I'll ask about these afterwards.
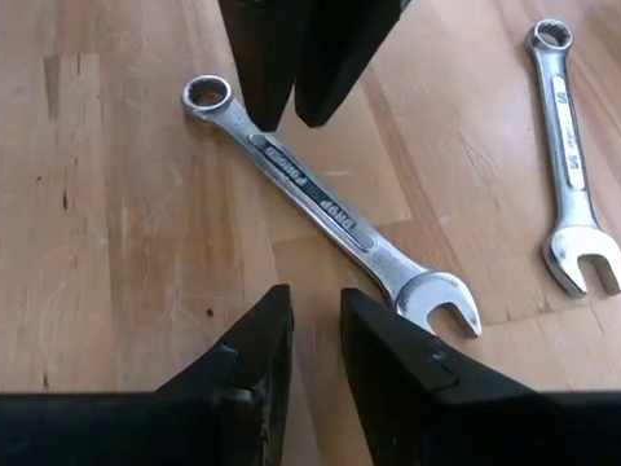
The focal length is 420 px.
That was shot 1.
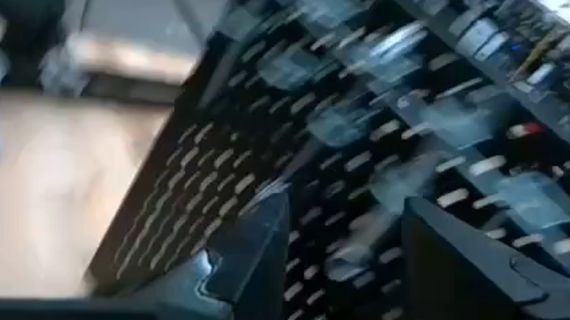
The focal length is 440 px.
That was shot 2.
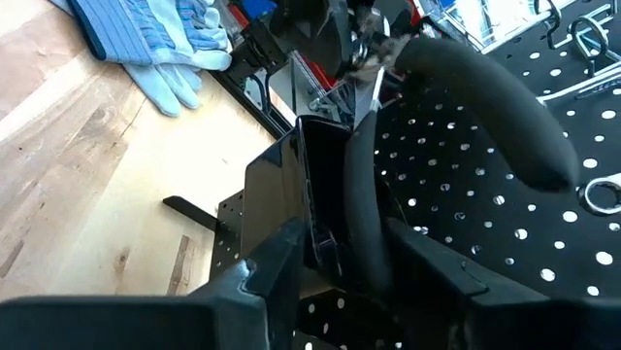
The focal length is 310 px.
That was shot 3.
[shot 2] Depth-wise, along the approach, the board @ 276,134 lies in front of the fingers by 14.1 cm.
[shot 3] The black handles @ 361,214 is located 1.9 cm from the end effector's fingertips.
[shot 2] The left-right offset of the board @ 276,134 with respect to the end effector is 2.8 cm to the left.
